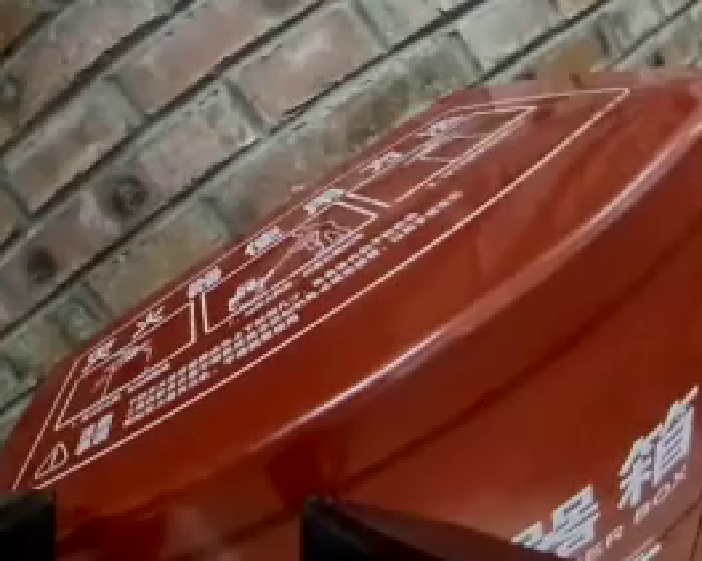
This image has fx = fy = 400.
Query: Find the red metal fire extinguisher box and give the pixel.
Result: 519,437
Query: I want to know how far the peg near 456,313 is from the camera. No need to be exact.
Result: I don't see any peg in this image.
